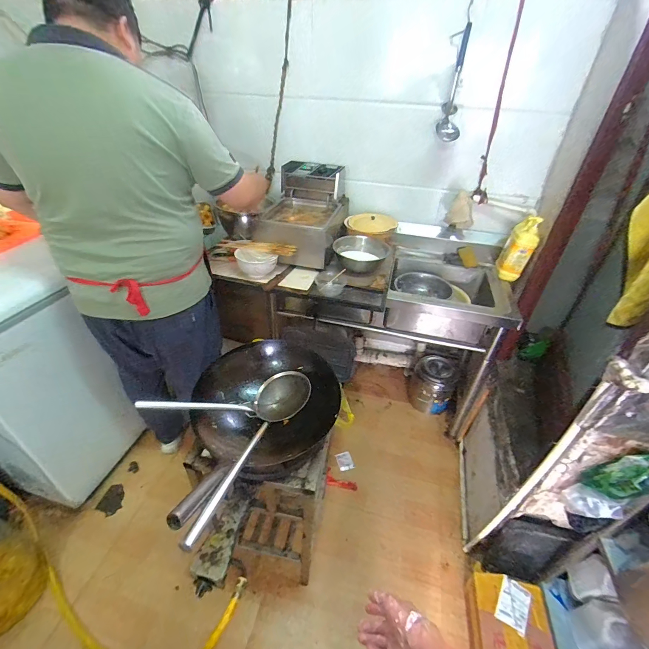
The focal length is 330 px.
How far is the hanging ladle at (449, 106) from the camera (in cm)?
128.5
